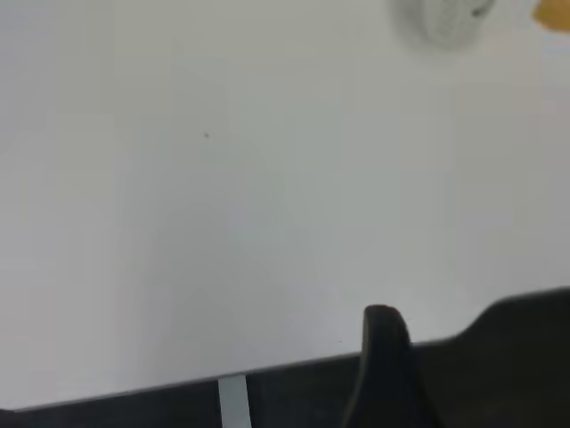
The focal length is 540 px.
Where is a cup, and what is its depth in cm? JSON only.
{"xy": [442, 18], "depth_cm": 55.5}
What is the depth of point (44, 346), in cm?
47.9
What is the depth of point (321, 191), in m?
0.526
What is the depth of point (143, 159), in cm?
55.1
